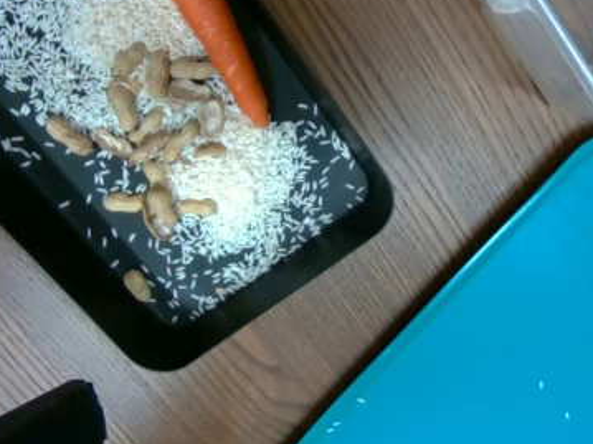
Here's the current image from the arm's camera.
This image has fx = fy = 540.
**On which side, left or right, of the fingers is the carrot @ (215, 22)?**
Left

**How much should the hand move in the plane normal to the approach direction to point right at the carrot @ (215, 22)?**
7.6cm to the left, 4.2cm up

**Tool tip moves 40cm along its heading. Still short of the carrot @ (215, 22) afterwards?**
No

